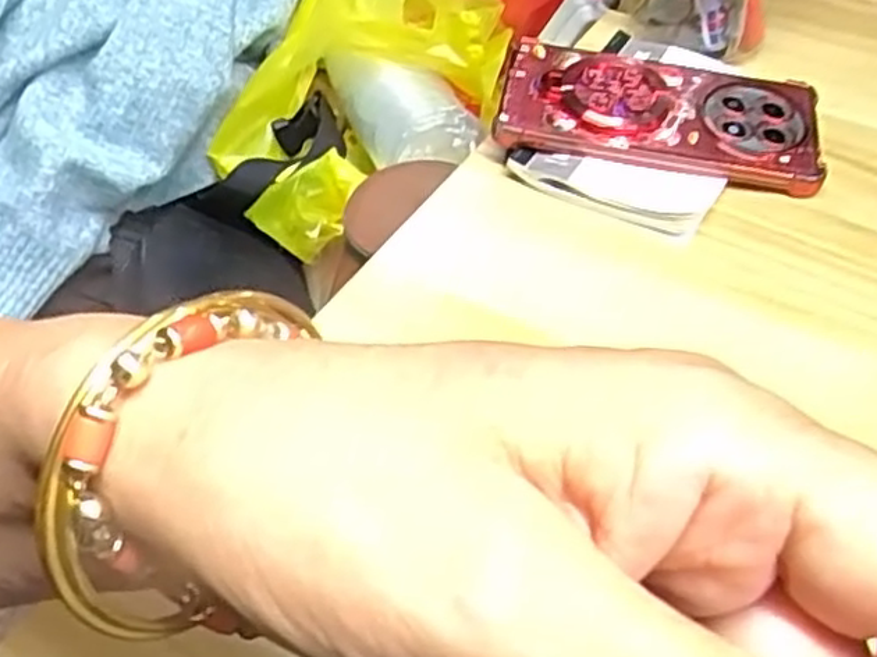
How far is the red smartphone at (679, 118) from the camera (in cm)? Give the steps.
Edges: (501, 90), (820, 145)
Real size across the view ≈ 16.8 cm
Apparent size = √((820 − 501)² + (145 − 90)²) = 324 px
Focal length ≈ 880 px
Depth = focal length × real size ÷ apparent size = 880 × 16.8 ÷ 324 = 45.6 cm
